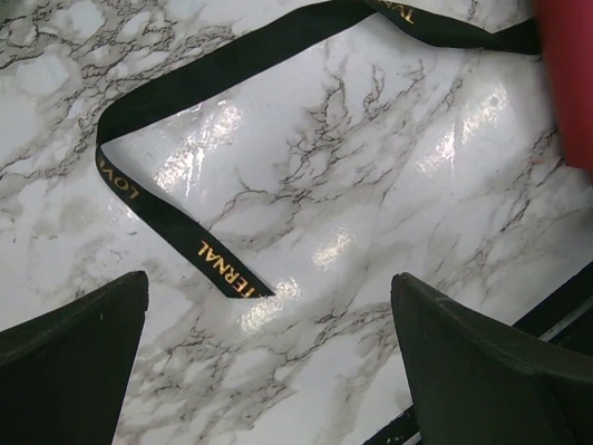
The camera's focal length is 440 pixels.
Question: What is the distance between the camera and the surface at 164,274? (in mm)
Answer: 304 mm

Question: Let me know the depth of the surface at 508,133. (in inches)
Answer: 12.2 in

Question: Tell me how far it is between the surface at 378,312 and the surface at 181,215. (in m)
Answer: 0.159 m

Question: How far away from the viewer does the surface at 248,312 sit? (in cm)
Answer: 31.4 cm

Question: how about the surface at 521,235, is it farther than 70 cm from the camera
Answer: No

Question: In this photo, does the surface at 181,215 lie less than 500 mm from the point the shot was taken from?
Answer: Yes

